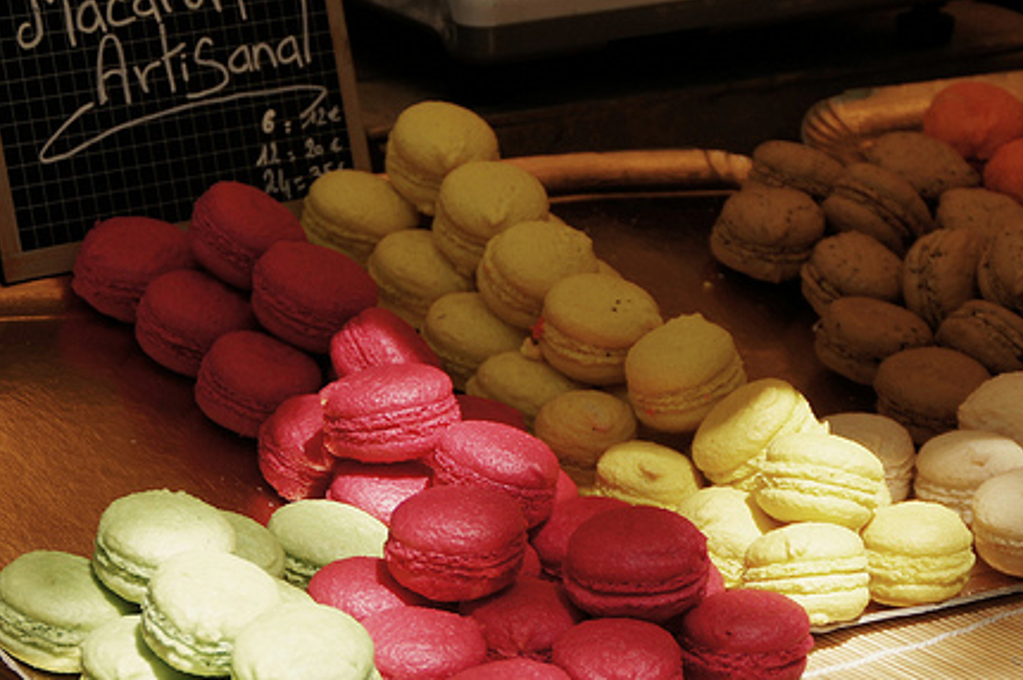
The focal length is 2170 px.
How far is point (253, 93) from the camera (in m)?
0.933
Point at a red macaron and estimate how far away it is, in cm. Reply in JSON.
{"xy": [636, 564], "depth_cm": 65.8}
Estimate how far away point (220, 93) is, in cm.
92.6
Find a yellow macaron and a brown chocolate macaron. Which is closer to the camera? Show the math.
Yellow macaron: at (748, 429), depth ≈ 73.9 cm
Brown chocolate macaron: at (924, 162), depth ≈ 91.7 cm
Comparison: 73.9 < 91.7
Closer: yellow macaron
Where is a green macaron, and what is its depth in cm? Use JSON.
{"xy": [48, 609], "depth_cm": 65.6}
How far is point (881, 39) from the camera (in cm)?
111.8
